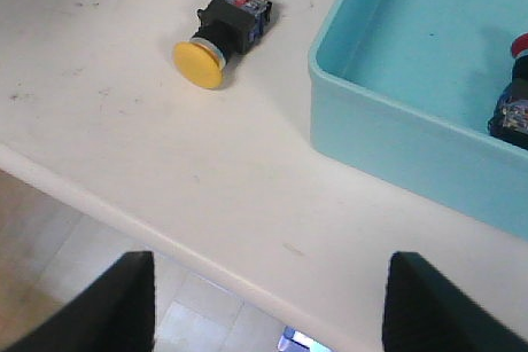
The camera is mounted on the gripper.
gripper opening for the yellow button located at (198, 63)	0.038 m
the yellow button located at (198, 63) distance to camera	0.371 m
